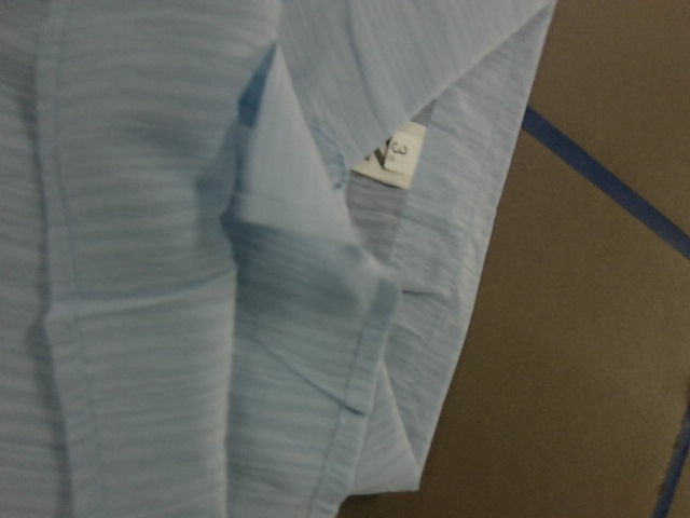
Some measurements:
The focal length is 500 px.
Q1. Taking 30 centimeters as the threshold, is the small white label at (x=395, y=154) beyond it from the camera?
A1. No

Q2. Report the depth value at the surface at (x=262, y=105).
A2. Approx. 14.8 centimeters

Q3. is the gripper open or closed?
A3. can't tell, since no part of the gripper is visible in the photo.

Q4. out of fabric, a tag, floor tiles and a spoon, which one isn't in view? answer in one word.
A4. spoon

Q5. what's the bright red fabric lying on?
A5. the fabric is actually light blue, and it's lying on a brown tiled surface.

